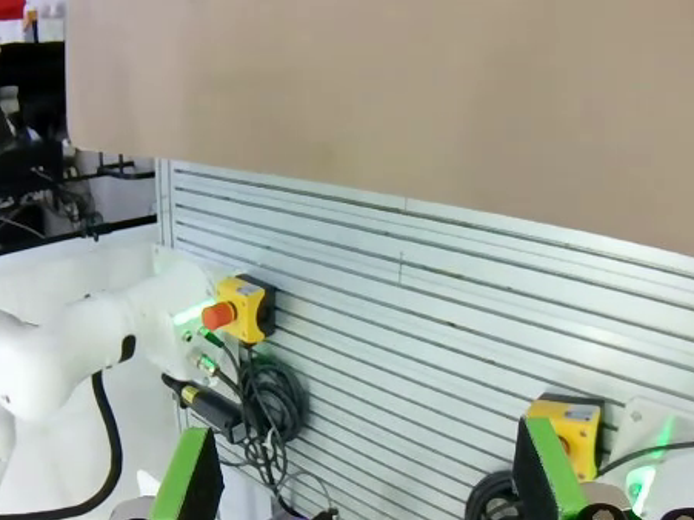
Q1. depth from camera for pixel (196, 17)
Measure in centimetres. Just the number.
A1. 59.8

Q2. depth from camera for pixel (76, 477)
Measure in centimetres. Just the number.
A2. 139.6

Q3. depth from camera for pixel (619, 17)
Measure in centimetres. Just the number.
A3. 32.8

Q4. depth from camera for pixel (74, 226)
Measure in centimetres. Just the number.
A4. 294.5

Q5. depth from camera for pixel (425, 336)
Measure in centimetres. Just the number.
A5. 66.7

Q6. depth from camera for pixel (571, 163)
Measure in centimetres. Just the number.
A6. 37.8

